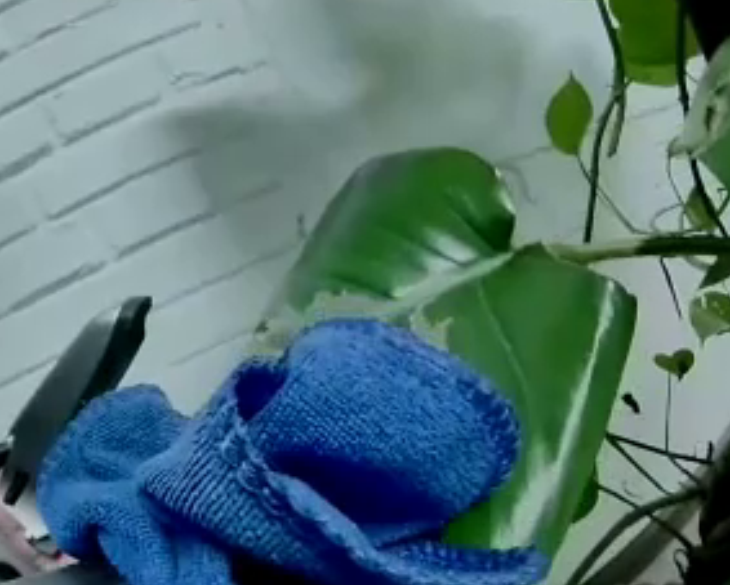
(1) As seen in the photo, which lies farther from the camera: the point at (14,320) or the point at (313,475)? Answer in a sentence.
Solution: The point at (14,320), it's more distant.
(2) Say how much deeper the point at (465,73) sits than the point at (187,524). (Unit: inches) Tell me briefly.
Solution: Roughly 17.7 in.
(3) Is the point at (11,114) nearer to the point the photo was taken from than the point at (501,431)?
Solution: no
